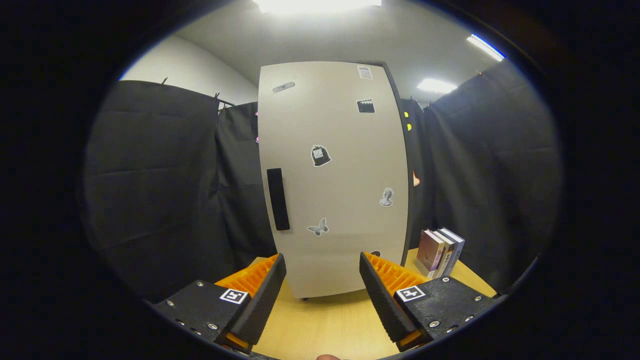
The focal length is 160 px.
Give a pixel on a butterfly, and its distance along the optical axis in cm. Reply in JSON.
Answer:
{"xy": [319, 228], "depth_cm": 34.9}

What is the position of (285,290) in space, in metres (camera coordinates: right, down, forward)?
(-0.169, 0.506, 0.549)

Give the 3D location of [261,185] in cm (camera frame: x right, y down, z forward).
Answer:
(-38.6, -0.9, 95.1)

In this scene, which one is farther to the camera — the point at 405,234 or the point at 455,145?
the point at 455,145

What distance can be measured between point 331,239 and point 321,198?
0.111 meters

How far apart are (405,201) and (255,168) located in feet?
2.904

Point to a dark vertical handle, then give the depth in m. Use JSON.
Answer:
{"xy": [277, 199], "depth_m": 0.325}

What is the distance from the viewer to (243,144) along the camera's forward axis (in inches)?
38.98

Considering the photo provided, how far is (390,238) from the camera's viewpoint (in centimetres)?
37.8

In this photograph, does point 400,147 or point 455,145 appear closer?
point 400,147

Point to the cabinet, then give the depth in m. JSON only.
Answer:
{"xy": [332, 180], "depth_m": 0.340}

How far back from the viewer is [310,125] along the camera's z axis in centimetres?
32.1

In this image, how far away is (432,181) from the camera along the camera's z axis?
3.803 ft

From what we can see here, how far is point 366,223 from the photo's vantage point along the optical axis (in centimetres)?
36.2

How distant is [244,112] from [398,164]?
3.965 feet

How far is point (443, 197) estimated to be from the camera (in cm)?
101.9

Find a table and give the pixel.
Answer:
(320, 319)

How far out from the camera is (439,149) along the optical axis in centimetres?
108.9

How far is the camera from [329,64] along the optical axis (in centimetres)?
30.4

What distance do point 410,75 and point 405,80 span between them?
0.652 ft

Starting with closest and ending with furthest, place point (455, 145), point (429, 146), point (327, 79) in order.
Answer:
point (327, 79), point (455, 145), point (429, 146)
